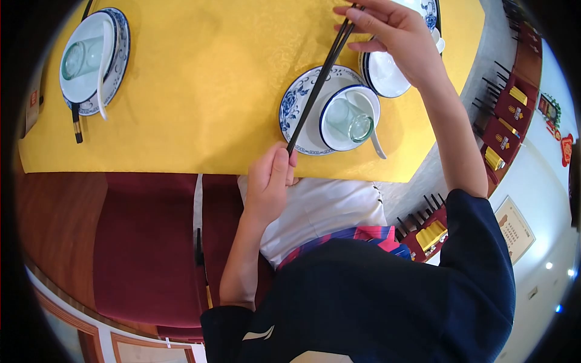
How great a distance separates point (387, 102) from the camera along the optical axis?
0.319m

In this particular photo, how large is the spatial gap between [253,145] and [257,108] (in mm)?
64

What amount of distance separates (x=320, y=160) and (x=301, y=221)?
0.184 meters

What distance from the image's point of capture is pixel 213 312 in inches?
10.45

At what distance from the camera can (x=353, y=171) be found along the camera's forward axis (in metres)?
0.430

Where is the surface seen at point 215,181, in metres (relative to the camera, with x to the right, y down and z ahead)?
(-0.305, -0.017, 0.620)

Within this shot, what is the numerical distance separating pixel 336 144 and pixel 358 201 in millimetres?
217

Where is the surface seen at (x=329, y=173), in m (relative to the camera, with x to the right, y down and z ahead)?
(0.065, -0.026, 0.409)

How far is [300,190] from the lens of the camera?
49.5 centimetres

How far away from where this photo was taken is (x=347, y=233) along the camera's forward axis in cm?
42.6

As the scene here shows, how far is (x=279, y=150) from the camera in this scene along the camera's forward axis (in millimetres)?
241

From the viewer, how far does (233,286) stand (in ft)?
0.984

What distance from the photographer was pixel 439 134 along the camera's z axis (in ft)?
0.654

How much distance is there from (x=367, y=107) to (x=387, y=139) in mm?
175

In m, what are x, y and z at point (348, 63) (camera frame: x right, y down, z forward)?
(0.076, -0.192, 0.238)

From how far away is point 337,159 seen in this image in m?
0.385

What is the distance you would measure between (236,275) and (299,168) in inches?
9.39
